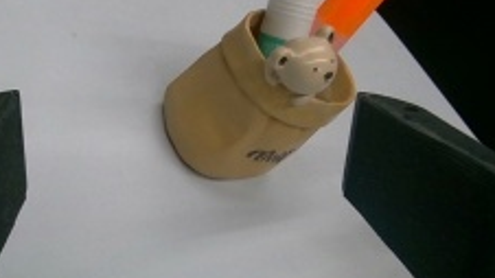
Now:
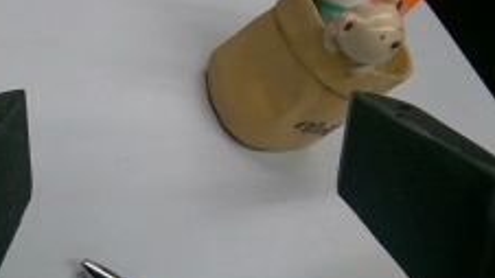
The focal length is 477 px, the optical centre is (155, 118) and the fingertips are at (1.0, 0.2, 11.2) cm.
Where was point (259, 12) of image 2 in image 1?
[208, 47]
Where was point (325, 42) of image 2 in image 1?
[265, 75]
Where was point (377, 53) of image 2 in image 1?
[314, 84]
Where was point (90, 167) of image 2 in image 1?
[44, 207]
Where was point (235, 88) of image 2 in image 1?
[188, 121]
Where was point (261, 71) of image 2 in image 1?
[211, 104]
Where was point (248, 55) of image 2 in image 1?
[198, 89]
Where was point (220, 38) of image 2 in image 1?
[174, 73]
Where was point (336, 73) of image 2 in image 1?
[278, 103]
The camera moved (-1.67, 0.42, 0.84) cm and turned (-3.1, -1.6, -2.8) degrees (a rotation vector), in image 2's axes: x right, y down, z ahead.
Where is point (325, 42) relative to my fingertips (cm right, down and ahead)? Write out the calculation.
In image 1: (265, 75)
Lens distortion: small
Corrected for the turn = (265, 75) rotated by (3.1, 1.6, 2.8) degrees = (282, 54)
Shift in x = 282 − 325 = -43 px
Pixels from centre = 282 − 155 = 127 px
Depth = (focal length × move right − pixels from centre × move ahead) / shift = (477 × (-1.67) − 127 × 0.84) / (-43) = (-796.59 − 106.68) / (-43) = -903.27 / (-43) = 21.0 cm
Right of the camera = (x − centre x) × depth / focal length = (325 − 155) × 21.0 / 477 = 7.5 cm
Down from the camera = (y − centre y) × depth / focal length = (42 − 118) × 21.0 / 477 = -3.3 cm
Offset = (right, down, depth) − fingertips = (7.5, -3.3, 21.0) − (1.0, 0.2, 11.2) = (6.5, -3.5, 9.8) cm
Between the fingers? no
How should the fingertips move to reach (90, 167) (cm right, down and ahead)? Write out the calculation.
In image 1: (44, 207)
Lens distortion: small
Corrected for the turn = (44, 207) rotated by (3.1, 1.6, 2.8) degrees = (55, 175)
Shift in x = 55 − 90 = -35 px
Pixels from centre = 55 − 155 = -100 px
Depth = (focal length × move right − pixels from centre × move ahead) / shift = (477 × (-1.67) − (-100) × 0.84) / (-35) = (-796.59 − (-84)) / (-35) = -712.59 / (-35) = 20.4 cm
Right of the camera = (x − centre x) × depth / focal length = (90 − 155) × 20.4 / 477 = -2.8 cm
Down from the camera = (y − centre y) × depth / focal length = (167 − 118) × 20.4 / 477 = 2.1 cm
Offset = (right, down, depth) − fingertips = (-2.8, 2.1, 20.4) − (1.0, 0.2, 11.2) = (-3.8, 1.9, 9.2) cm
Between the fingers? no
